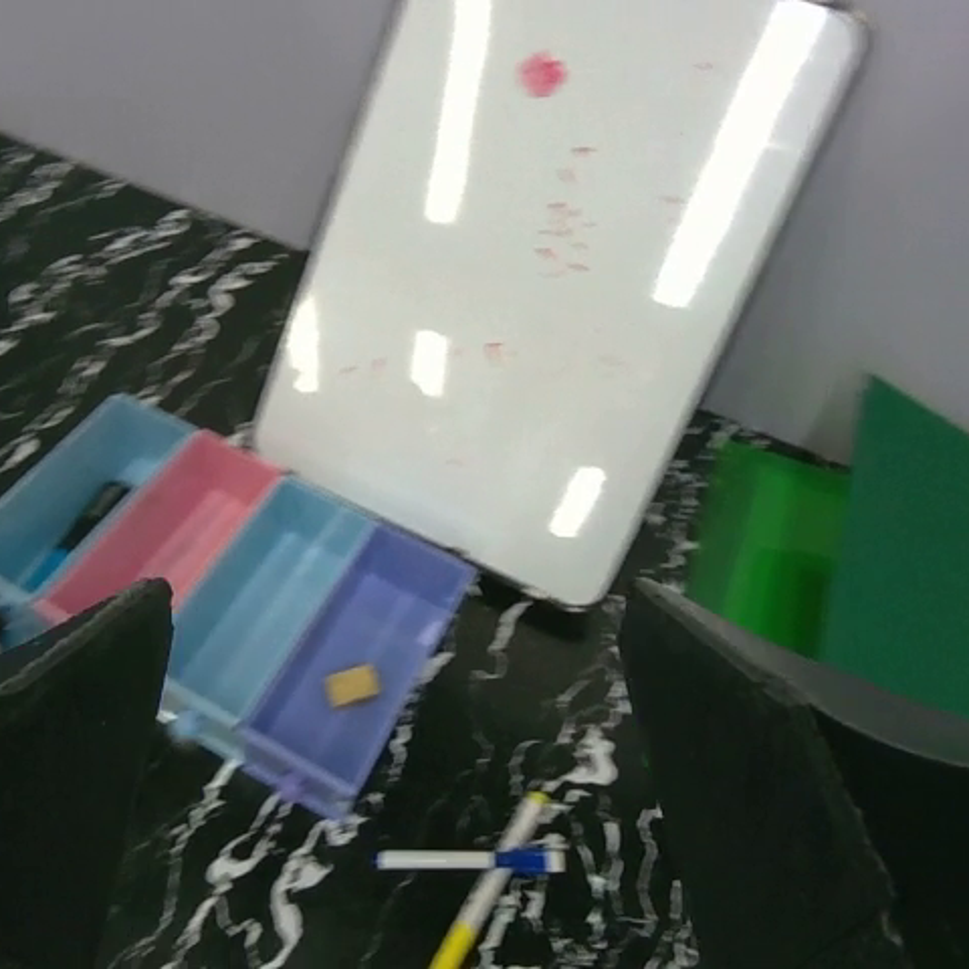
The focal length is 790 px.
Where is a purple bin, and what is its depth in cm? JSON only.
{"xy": [374, 616], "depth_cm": 56.9}
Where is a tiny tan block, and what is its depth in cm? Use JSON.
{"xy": [354, 685], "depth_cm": 52.5}
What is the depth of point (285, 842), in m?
0.483
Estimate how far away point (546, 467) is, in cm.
55.6
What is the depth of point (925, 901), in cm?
6.3
